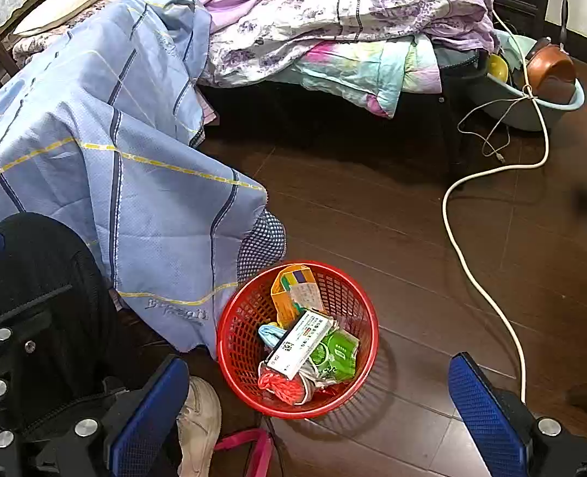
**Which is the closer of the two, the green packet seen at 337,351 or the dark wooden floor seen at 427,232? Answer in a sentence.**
Of the green packet seen at 337,351 and the dark wooden floor seen at 427,232, the camera is closer to the green packet.

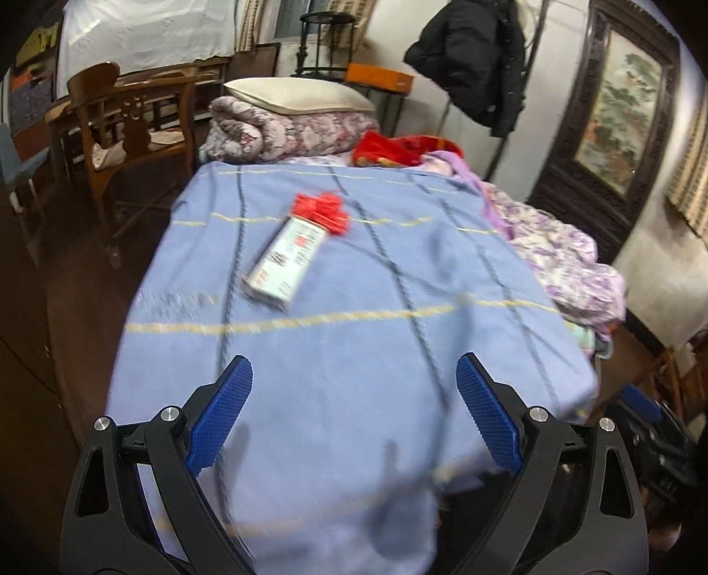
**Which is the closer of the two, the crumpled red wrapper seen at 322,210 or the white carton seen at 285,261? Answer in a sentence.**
Of the crumpled red wrapper seen at 322,210 and the white carton seen at 285,261, the camera is closer to the white carton.

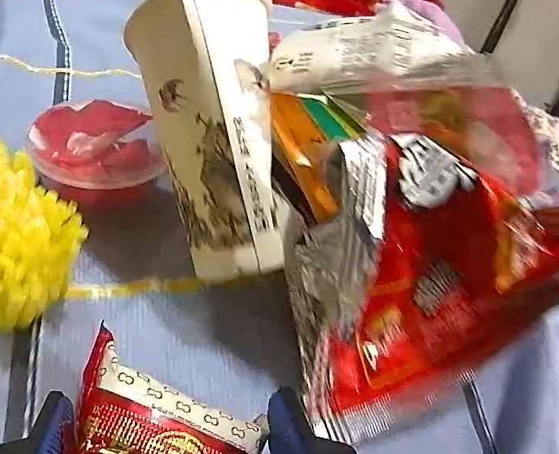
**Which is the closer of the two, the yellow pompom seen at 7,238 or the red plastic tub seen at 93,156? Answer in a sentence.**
Of the yellow pompom seen at 7,238 and the red plastic tub seen at 93,156, the camera is closer to the yellow pompom.

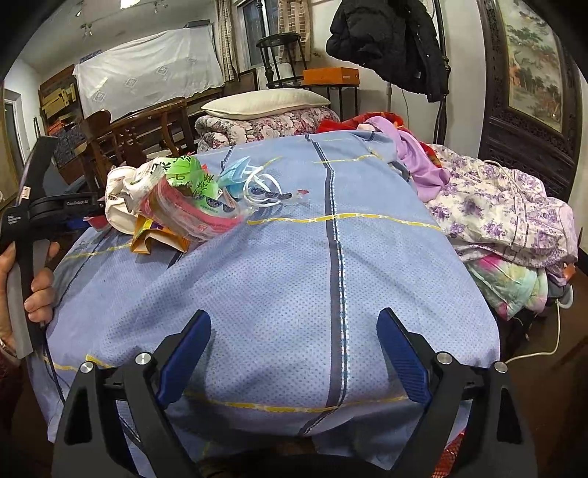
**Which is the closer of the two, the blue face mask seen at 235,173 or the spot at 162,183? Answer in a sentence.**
Of the blue face mask seen at 235,173 and the spot at 162,183, the camera is closer to the spot at 162,183.

